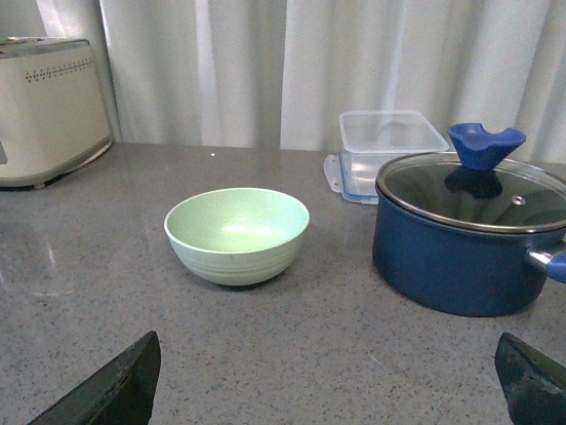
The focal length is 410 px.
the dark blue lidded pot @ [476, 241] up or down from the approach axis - down
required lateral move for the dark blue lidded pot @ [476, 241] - right
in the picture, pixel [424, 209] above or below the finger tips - above
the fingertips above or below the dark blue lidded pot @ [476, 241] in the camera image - below
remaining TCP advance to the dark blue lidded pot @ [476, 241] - 18.9 cm
